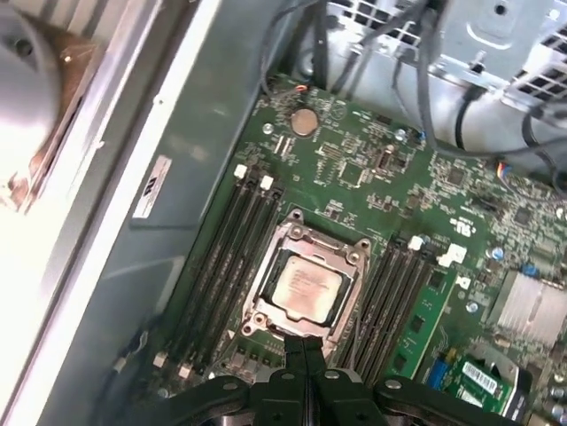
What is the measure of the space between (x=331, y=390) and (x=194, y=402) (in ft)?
0.131

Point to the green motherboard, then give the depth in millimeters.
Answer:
[372, 177], 267 millimeters

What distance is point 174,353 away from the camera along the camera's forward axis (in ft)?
0.842

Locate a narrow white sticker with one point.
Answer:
(152, 186)

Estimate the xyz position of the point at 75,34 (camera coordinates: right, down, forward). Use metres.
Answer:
(-0.173, -0.154, 0.292)

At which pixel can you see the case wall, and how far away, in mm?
(205, 133), 196 mm

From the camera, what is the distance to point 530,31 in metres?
0.186

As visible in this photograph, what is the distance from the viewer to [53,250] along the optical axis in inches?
4.64

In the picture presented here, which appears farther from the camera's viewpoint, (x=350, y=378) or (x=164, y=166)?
(x=164, y=166)

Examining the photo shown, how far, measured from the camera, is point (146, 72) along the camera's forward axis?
0.119 m

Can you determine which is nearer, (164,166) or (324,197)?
(164,166)

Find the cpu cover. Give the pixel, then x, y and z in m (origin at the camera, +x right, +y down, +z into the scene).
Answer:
(347,286), at (0.049, 0.051, 0.260)

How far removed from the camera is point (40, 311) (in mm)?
117

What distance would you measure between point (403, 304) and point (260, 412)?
195 millimetres

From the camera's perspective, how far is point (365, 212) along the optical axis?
0.874 ft

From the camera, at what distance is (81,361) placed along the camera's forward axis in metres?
0.167

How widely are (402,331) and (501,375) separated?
67mm

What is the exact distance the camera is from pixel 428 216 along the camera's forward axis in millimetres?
265

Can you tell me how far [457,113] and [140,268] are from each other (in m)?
0.258

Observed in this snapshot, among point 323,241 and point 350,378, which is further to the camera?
point 323,241

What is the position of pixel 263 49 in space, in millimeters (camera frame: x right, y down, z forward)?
(-12, -112, 234)
